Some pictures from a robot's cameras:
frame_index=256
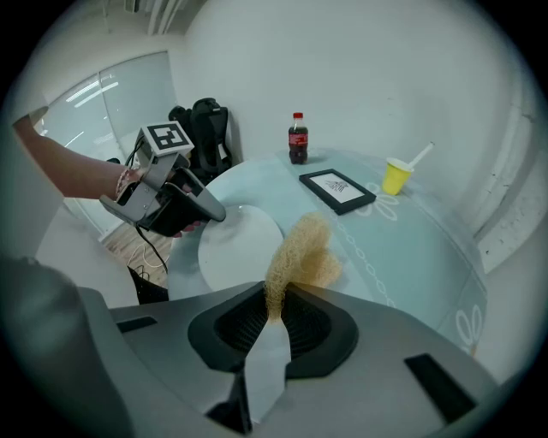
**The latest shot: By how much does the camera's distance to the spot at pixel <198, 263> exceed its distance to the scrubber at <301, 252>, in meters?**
approximately 0.071 m

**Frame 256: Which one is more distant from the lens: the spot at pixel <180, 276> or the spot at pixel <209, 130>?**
the spot at pixel <209, 130>

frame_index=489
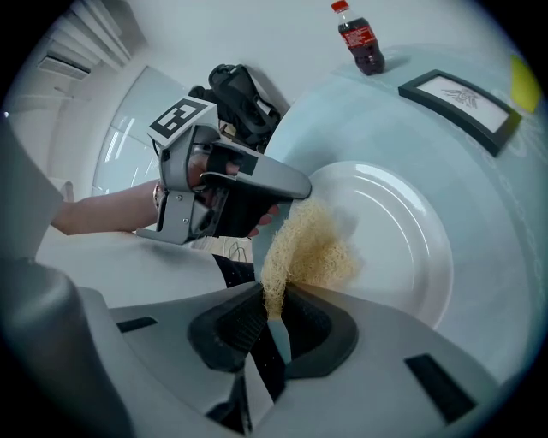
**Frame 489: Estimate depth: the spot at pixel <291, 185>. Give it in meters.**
approximately 0.123 m

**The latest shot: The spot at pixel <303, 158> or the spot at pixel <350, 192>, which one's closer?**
the spot at pixel <350, 192>

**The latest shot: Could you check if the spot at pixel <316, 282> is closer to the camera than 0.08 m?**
nope

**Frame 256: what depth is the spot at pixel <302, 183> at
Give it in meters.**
approximately 0.319 m

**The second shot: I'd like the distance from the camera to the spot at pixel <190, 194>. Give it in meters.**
approximately 0.104 m

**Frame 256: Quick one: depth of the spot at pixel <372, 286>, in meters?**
approximately 0.133 m

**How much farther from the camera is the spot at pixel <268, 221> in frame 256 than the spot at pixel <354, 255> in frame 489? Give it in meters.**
0.099 m

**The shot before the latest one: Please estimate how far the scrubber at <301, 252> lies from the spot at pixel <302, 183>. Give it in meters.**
approximately 0.248 m

